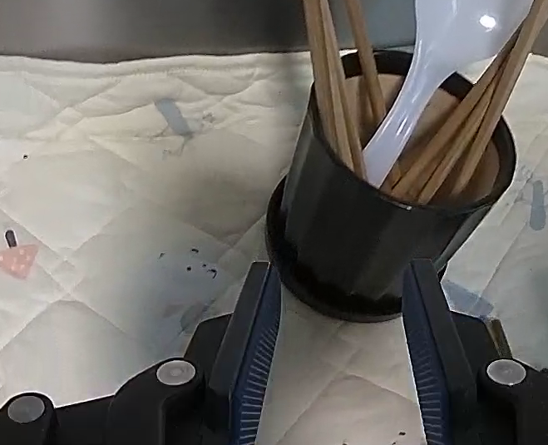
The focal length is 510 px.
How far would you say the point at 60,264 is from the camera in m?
0.279

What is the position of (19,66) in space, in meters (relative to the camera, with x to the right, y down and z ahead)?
(-0.161, -0.089, 0.280)

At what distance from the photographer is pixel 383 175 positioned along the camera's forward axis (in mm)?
257

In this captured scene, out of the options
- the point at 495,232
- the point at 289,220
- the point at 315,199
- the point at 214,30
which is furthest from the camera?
the point at 495,232

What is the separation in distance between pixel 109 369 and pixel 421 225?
0.567ft

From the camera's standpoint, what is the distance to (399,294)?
0.890ft

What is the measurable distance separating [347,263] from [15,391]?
0.187 meters

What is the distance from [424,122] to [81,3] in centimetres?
20.6

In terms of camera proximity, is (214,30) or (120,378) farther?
(214,30)

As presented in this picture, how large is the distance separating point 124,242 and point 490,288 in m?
0.229

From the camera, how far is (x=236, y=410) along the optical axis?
0.083 meters

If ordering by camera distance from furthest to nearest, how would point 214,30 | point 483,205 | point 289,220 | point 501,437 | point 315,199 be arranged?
point 214,30 > point 289,220 > point 315,199 > point 483,205 > point 501,437

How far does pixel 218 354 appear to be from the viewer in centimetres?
9.4

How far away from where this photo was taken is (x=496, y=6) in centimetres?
22.2

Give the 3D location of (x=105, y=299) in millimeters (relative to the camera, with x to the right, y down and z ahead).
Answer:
(-94, 44, 273)

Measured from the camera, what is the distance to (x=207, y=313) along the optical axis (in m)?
0.279

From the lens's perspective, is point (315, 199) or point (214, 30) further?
point (214, 30)

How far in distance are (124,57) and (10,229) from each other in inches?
5.05

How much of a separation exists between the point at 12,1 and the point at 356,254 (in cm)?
23.5

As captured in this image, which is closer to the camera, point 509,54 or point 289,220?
point 509,54

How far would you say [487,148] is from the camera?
24.5 centimetres

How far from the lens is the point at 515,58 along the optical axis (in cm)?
22.3

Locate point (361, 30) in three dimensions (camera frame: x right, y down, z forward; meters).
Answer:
(0.043, -0.096, 0.241)
